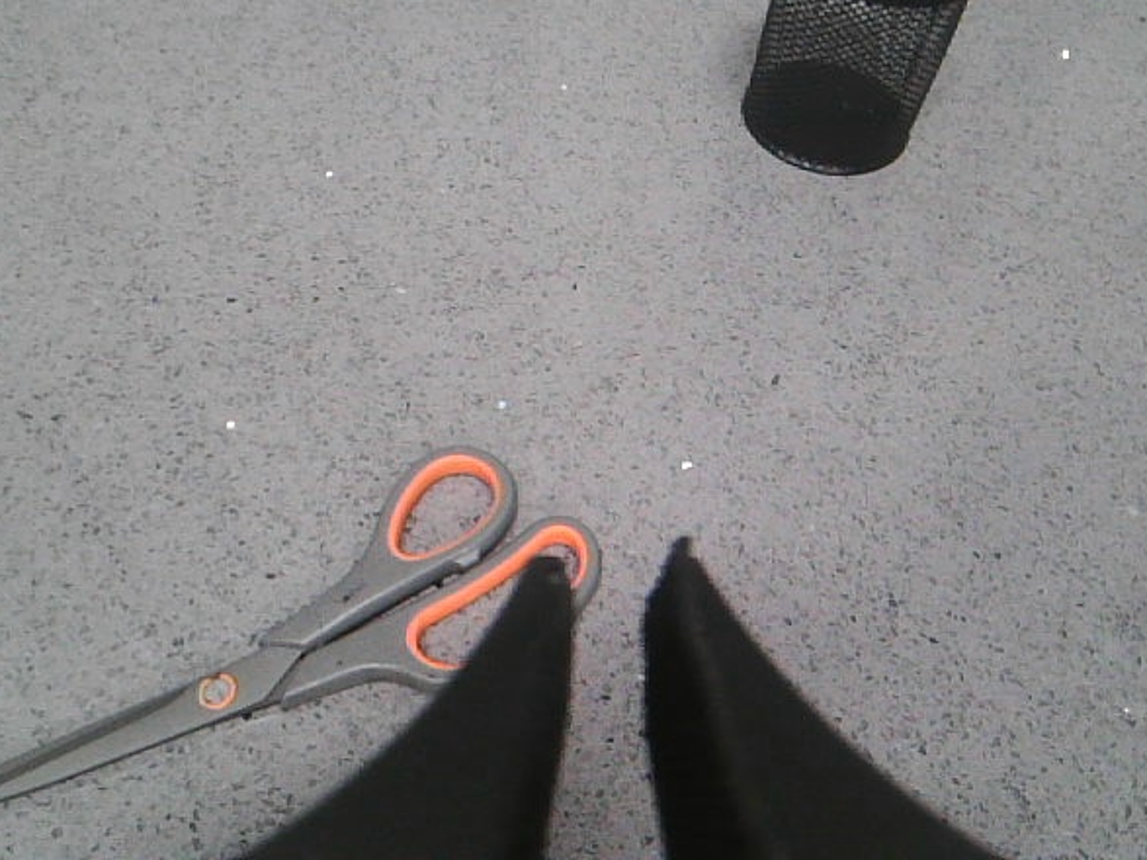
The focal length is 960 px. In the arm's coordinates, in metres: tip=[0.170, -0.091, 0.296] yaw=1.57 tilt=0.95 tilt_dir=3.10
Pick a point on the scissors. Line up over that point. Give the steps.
Scissors: at (360, 634)
Spot straight below the gripper: (549, 844)
Error right in the picture ≈ -0.060 m
Error up in the picture ≈ 0.055 m
Picture right, in the arm's axes = (cos(yaw), sin(yaw)) = (cos(1.57), sin(1.57)) = (0.001, 1.000)
Picture up, in the arm's axes = (-sin(yaw), cos(yaw)) = (-1.000, 0.001)
Move = error right · picture right + error up · picture up = -0.060 · (0.001, 1.000) + 0.055 · (-1.000, 0.001) = (-0.055, -0.060) m
Goal = tip + move = (0.170, -0.091) + (-0.055, -0.060) = (0.115, -0.151) m
Distance to move = √((-0.055)² + (-0.060)²) = 0.081 m
Lined up before the move (within 0.02 m)? 0.081 ≥ 0.02, so no
